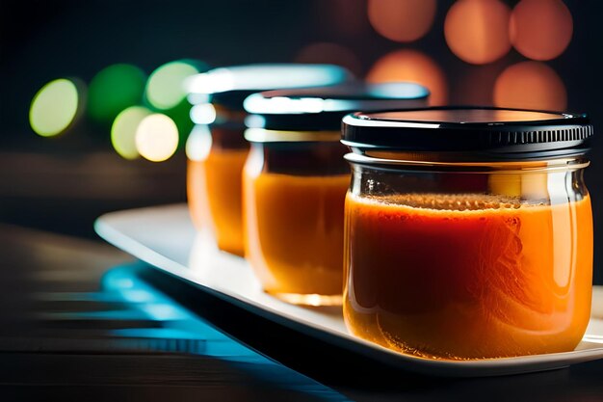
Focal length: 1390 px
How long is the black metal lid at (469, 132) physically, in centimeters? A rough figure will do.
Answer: 8 centimetres
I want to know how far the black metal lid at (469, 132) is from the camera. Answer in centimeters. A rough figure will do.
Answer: 43 centimetres
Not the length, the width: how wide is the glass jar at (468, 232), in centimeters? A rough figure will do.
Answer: 9 centimetres
